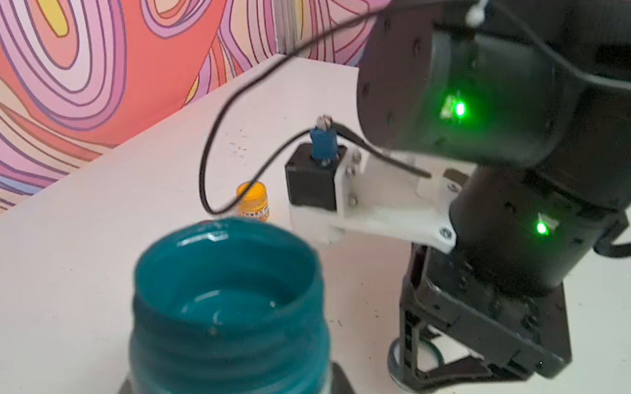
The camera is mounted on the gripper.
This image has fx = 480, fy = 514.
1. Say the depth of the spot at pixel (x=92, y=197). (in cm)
59.0 cm
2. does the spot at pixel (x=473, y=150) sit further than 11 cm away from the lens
yes
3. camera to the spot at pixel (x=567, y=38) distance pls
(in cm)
17.9 cm
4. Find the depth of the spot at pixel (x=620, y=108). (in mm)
193 mm
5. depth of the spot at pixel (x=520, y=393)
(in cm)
39.0 cm
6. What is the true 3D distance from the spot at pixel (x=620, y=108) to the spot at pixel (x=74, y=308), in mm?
448 mm
